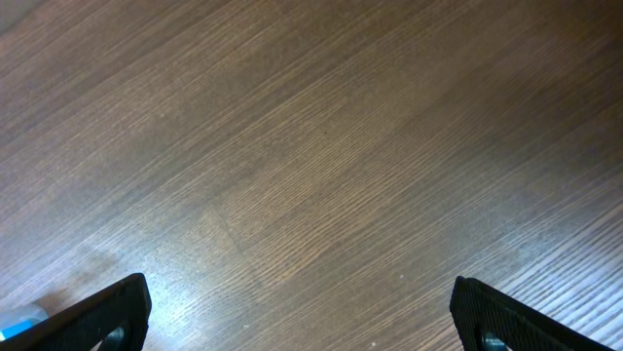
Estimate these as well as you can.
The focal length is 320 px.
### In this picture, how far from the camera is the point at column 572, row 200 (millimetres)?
Approximately 286 mm.

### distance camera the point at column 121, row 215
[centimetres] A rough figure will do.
Approximately 31 cm.

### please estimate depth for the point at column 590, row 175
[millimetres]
Approximately 286 mm.

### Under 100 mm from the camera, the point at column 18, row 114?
No.

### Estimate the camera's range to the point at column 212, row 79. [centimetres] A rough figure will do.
Approximately 32 cm.

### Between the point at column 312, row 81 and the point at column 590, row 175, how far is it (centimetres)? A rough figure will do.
Approximately 27 cm.

